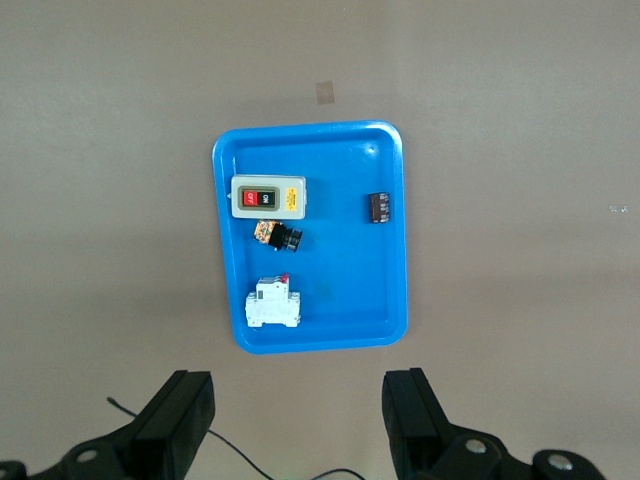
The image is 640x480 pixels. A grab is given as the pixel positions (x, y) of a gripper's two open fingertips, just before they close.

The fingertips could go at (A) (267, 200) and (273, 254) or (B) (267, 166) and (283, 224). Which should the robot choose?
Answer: B

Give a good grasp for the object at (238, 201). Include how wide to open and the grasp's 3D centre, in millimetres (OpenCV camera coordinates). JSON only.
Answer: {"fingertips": [[270, 167], [270, 223]], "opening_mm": 79, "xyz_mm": [-74, -69, 550]}

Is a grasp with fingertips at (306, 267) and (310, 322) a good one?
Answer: No

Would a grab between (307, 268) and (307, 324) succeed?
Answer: No

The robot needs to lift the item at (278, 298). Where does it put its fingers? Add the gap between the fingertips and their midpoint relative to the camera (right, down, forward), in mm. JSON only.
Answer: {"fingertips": [[263, 271], [266, 325]], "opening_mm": 87, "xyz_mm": [-89, 83, 595]}

